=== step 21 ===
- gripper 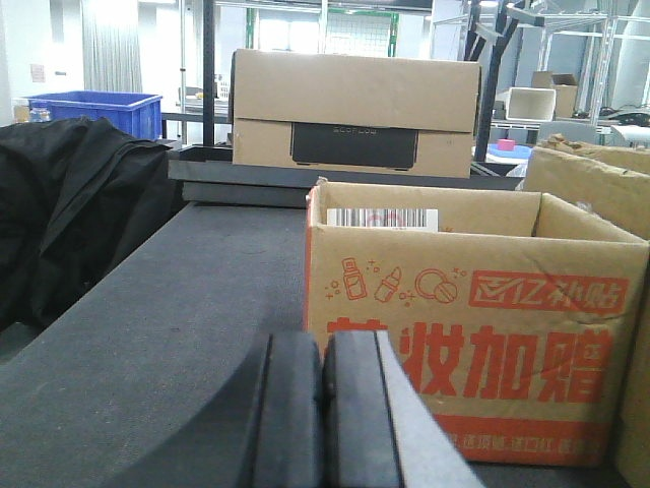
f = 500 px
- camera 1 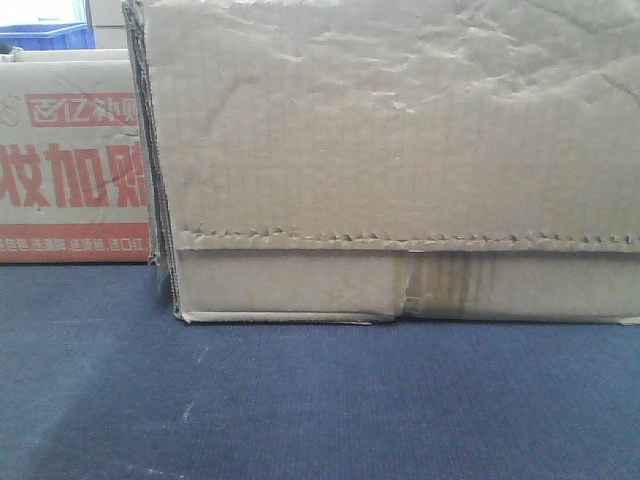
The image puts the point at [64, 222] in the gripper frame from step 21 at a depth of 1.134 metres.
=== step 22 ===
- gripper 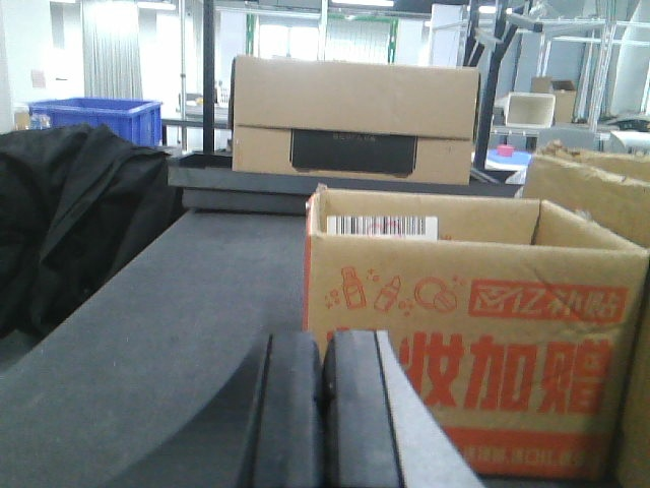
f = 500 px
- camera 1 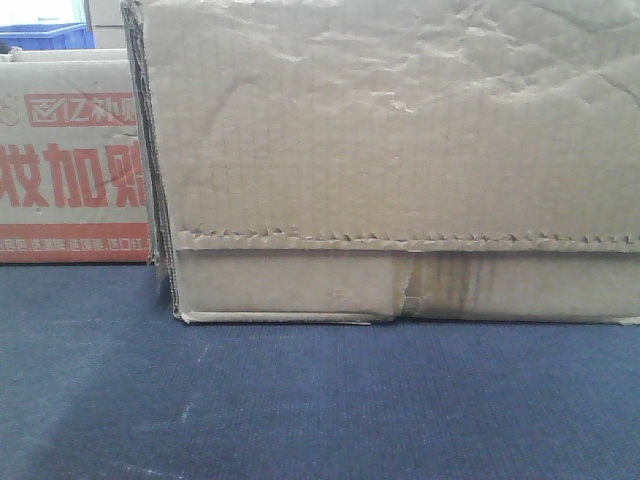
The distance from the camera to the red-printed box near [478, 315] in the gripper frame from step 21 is 0.313 metres.
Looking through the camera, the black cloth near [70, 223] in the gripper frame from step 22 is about 1.132 metres away.
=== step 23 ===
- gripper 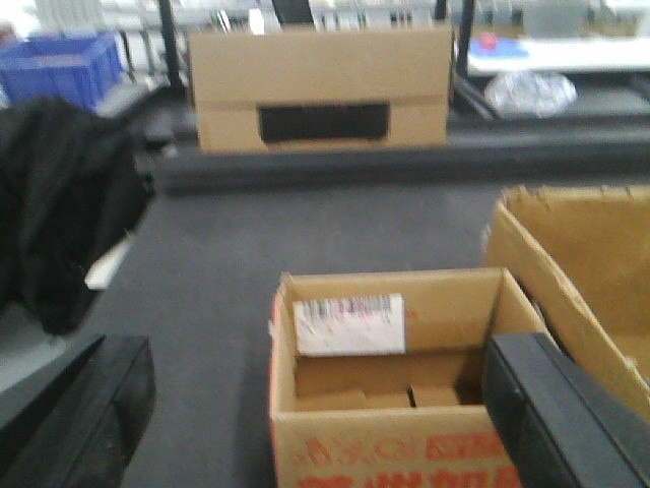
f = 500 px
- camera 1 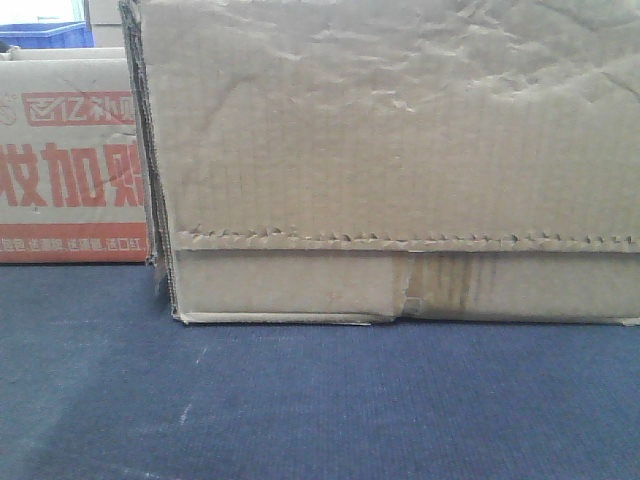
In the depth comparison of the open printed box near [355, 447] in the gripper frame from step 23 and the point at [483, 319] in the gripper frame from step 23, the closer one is the open printed box near [355, 447] in the gripper frame from step 23.
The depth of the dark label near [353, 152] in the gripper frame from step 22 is 0.956 metres.
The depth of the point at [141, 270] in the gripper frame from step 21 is 0.665 metres.
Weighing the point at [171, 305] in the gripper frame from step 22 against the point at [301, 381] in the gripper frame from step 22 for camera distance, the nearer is the point at [301, 381] in the gripper frame from step 22.
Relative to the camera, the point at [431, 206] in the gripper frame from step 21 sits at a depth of 0.452 metres.
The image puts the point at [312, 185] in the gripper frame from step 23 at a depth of 0.957 metres.
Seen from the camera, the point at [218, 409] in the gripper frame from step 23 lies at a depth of 0.524 metres.
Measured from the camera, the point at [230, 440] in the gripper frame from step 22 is 0.073 metres away.
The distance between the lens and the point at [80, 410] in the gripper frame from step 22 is 0.386 metres.
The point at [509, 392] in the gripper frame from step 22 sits 0.319 metres from the camera.
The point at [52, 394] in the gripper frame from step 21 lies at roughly 0.396 metres from the camera.
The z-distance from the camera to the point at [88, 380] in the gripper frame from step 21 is 0.414 metres.
